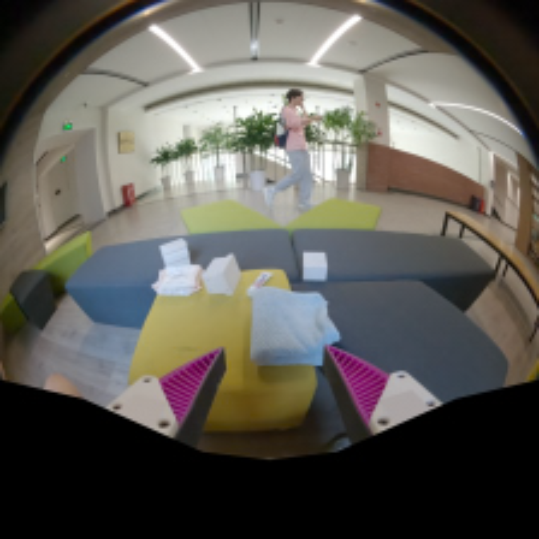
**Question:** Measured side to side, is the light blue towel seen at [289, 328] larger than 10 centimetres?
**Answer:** Yes.

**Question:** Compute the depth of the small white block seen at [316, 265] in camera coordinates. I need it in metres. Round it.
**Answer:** 0.70 metres.

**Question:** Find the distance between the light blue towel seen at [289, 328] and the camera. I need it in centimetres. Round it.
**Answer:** 44 centimetres.

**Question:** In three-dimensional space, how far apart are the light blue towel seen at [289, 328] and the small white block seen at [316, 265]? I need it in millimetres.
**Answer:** 310 millimetres.

